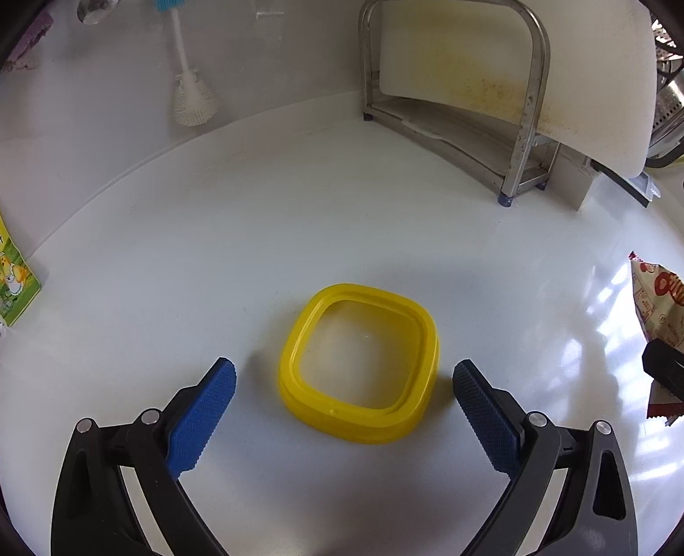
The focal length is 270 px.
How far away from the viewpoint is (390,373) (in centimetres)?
11.9

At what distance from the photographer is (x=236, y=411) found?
0.365 ft

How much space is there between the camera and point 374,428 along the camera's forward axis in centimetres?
9.0

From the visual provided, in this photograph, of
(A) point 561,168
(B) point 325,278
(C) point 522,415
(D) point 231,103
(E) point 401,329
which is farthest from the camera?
(D) point 231,103

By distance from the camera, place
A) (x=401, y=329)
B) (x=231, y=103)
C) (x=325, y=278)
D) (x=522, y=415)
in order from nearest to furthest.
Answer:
(x=522, y=415)
(x=401, y=329)
(x=325, y=278)
(x=231, y=103)

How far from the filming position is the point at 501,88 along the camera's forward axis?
0.445ft

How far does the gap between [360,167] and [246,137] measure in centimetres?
14.1

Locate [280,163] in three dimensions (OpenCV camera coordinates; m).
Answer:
(-0.061, -0.113, 0.247)

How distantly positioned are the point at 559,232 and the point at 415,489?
0.213 meters

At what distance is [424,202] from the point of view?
0.194 m

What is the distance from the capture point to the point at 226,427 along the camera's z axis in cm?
10.6

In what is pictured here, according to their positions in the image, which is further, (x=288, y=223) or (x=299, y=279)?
(x=288, y=223)

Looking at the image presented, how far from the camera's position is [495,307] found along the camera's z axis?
5.31 inches

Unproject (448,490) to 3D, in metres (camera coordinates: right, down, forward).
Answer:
(0.045, 0.090, 0.082)

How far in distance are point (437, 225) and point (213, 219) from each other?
0.573ft

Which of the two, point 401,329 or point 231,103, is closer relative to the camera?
point 401,329

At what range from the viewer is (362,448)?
0.099 meters

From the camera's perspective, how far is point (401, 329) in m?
0.131

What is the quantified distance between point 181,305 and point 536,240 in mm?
253

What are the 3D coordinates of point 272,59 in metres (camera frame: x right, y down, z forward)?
(-0.075, -0.235, 0.213)

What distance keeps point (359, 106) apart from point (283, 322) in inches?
11.61

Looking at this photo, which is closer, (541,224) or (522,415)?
(522,415)

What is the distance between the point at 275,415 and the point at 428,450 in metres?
0.070
